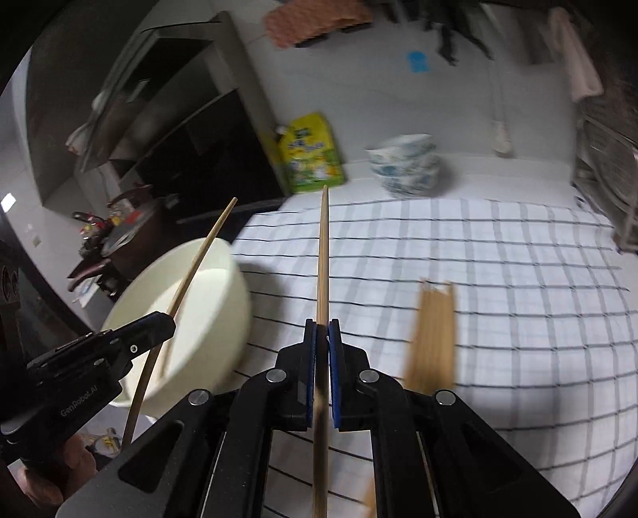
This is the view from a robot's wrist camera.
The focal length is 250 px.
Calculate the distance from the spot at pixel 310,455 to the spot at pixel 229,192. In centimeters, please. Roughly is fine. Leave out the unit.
62
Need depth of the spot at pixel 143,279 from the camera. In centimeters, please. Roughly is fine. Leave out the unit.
36
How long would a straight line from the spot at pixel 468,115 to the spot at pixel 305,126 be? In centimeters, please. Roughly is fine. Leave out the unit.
34
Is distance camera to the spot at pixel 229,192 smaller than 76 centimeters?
Yep.
